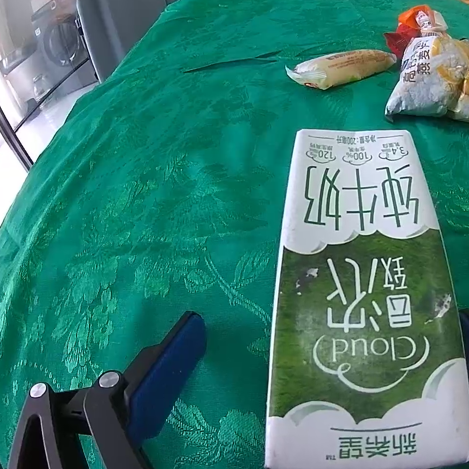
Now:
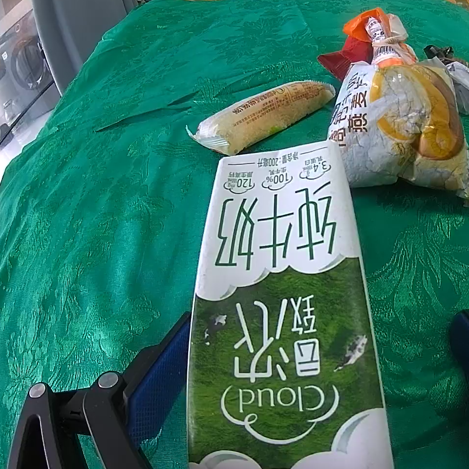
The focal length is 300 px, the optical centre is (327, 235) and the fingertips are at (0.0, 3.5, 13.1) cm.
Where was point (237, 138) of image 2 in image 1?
[330, 76]
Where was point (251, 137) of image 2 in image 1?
[339, 78]
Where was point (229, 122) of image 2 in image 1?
[325, 64]
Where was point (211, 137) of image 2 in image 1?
[311, 71]
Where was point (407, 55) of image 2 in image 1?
[450, 38]
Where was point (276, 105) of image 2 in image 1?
[355, 61]
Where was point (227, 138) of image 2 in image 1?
[325, 72]
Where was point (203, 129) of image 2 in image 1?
[301, 68]
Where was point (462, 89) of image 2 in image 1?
out of view
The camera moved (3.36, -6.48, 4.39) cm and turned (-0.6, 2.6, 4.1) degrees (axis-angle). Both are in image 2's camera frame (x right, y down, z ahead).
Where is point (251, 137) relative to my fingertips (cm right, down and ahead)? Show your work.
Match in image 1: (339, 78)
Lens distortion: too large to triangulate
Depth by eye ≈ 15.9 cm
Right of the camera ≈ -4.3 cm
Down from the camera ≈ -5.5 cm
From the fingertips = (right, down, depth) - fingertips = (-4.3, -5.5, 15.9) - (0.0, 3.5, 13.1) = (-4.3, -9.0, 2.8) cm
Would closing now pinch that exact spot? no
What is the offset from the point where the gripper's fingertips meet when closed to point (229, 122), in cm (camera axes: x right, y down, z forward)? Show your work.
Match in image 1: (325, 64)
Lens distortion: too large to triangulate
Depth by eye ≈ 14.8 cm
Right of the camera ≈ -5.3 cm
Down from the camera ≈ -6.1 cm
From the fingertips = (right, down, depth) - fingertips = (-5.3, -6.1, 14.8) - (0.0, 3.5, 13.1) = (-5.3, -9.6, 1.7) cm
Would closing now pinch that exact spot? no
